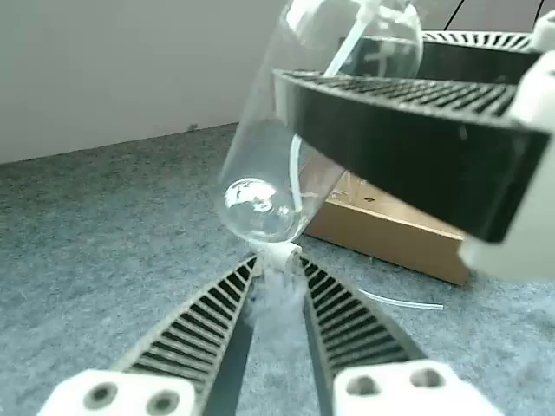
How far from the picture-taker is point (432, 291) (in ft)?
0.96

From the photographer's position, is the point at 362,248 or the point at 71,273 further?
the point at 362,248

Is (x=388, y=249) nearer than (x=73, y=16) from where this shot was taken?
Yes

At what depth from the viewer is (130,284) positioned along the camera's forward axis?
0.28 meters

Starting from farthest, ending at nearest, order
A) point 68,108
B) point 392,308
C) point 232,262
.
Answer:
point 68,108 → point 232,262 → point 392,308

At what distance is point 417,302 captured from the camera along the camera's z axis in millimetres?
283

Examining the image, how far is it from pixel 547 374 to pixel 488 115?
251 mm

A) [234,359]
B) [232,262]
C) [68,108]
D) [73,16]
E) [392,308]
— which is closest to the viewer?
[234,359]

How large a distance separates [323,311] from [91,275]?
8.95 inches

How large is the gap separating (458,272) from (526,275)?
9.42 inches

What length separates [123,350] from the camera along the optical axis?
0.763 feet

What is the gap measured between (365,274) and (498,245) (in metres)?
0.24

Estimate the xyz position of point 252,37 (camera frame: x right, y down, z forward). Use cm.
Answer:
(-3.0, -20.3, 47.2)

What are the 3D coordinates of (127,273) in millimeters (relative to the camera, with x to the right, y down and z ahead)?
(-109, 49, 285)

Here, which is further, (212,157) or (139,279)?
(212,157)

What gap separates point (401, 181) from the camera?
0.07 meters

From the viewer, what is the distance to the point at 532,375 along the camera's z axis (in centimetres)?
24.0

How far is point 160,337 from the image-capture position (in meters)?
0.10

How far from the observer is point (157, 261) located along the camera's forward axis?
0.30 meters

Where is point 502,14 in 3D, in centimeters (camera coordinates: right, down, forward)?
(38.9, -33.3, 67.6)

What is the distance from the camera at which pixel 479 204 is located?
0.224ft

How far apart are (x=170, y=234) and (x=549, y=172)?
29.6 centimetres

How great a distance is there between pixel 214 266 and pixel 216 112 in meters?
0.26
